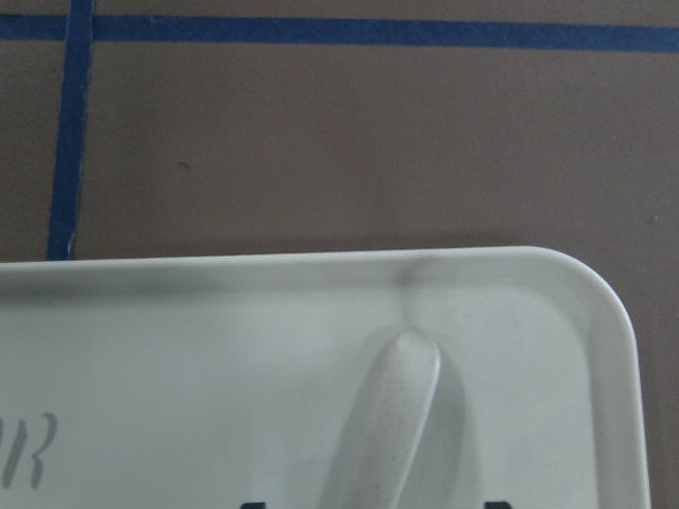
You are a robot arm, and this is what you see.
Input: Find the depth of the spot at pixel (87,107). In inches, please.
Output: 7.0 in, roughly.
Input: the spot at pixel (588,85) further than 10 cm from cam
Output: Yes
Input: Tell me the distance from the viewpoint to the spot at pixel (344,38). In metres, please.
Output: Close to 0.180 m.
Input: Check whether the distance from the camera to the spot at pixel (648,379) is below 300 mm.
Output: Yes
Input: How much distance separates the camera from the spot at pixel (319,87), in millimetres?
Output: About 178 mm.
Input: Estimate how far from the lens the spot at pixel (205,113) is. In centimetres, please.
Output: Roughly 17.7 cm from the viewpoint.
